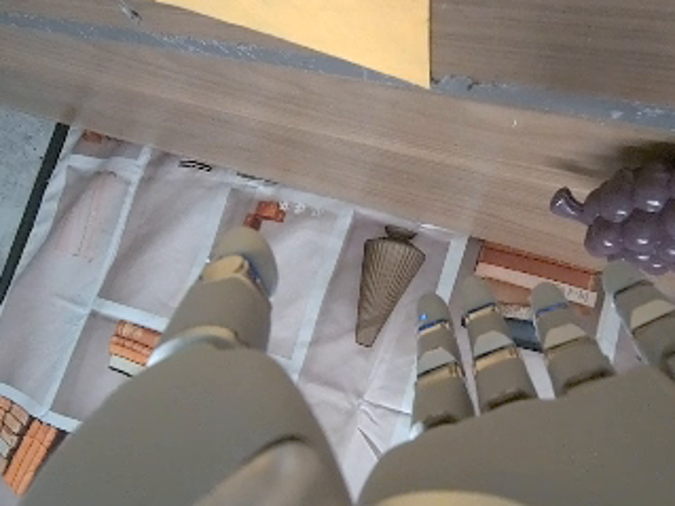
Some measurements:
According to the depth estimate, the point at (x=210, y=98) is 18.3 inches from the camera.
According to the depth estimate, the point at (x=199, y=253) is 25.9 inches from the camera.
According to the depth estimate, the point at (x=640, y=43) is 7.1 inches from the camera.
